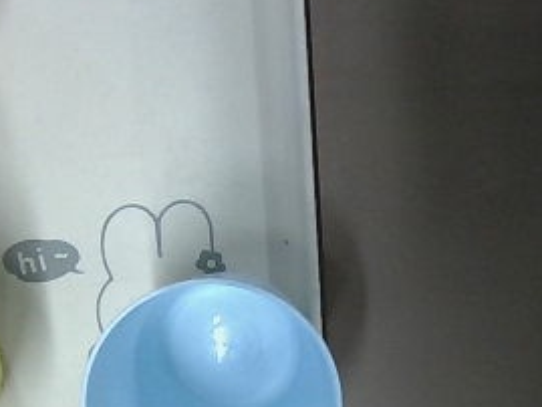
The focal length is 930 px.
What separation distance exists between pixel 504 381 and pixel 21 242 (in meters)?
0.192

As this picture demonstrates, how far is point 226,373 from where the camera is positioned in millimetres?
355

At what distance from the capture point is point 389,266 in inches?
13.92

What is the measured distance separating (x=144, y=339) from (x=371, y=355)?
0.292 ft

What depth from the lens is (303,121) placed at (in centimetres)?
34.6

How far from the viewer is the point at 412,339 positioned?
35.6cm

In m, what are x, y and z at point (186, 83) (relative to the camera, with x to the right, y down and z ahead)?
(-0.031, -0.043, 0.349)

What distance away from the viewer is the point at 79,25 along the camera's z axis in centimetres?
34.8

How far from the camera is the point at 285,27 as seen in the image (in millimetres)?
345

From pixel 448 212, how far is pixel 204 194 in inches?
3.61

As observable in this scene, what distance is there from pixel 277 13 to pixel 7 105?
10.4cm

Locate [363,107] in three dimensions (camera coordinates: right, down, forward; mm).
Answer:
(34, -35, 349)

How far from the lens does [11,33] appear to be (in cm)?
34.9

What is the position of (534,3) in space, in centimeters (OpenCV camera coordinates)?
(9.6, -7.3, 34.4)

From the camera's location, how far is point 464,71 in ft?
1.138

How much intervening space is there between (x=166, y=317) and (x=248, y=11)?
0.116 m

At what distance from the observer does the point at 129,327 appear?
29.1 cm

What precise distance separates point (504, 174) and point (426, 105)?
0.039 metres
